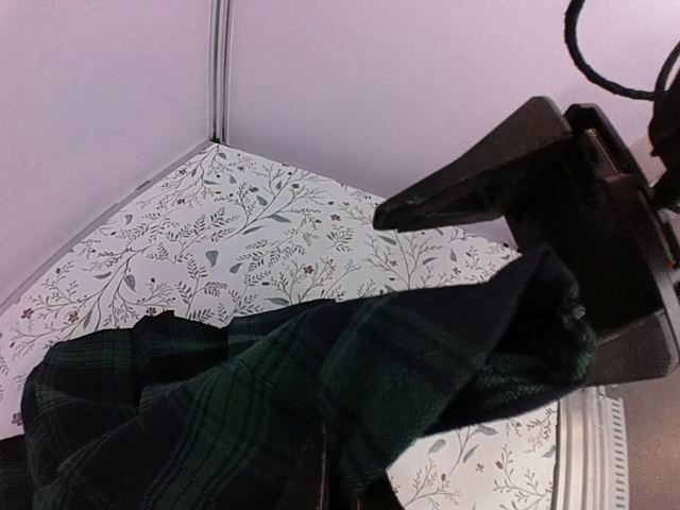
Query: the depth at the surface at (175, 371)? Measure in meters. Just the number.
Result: 0.316
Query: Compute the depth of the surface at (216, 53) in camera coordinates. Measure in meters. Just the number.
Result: 0.623
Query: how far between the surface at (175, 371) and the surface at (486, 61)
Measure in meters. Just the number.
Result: 0.600
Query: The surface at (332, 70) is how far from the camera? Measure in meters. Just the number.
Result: 0.595
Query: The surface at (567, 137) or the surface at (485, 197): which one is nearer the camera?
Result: surface at (567, 137)
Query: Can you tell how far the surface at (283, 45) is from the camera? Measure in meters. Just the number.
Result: 0.594
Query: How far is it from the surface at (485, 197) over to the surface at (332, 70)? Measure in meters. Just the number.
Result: 0.544
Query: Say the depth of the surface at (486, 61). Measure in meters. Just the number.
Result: 0.489
